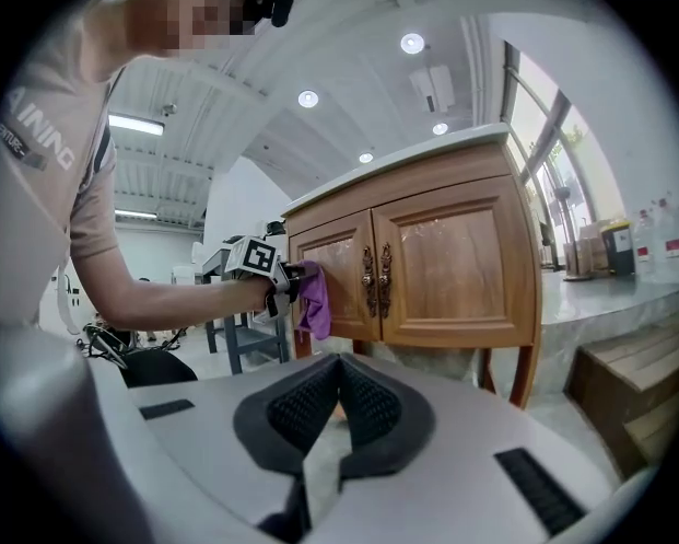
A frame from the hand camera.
Question: Along the viewing direction, how far away is pixel [418, 127]? (in centimeters)
Answer: Approximately 445 cm.

Question: From where this photo was taken, how far away is the cloth located at [315, 304]? (in centimeters)
Answer: Approximately 40 cm.

Question: Find which of pixel [309, 124] and pixel [385, 171] lies farther from the camera.
Answer: Pixel [309, 124].

Question: Tell me the distance between the camera and pixel [245, 182]. (in centimeters)
Answer: Approximately 352 cm.

Question: From this vantage point, how far off is pixel [288, 357]? (in centimeters)
Answer: Approximately 107 cm.

Question: How far apart are the cloth located at [315, 304] and pixel [288, 357] in real space, point to point? (in centimeters)
Answer: Approximately 90 cm.

Question: Need depth of pixel [282, 213] from the camera. (in centimeters)
Answer: Approximately 49 cm.

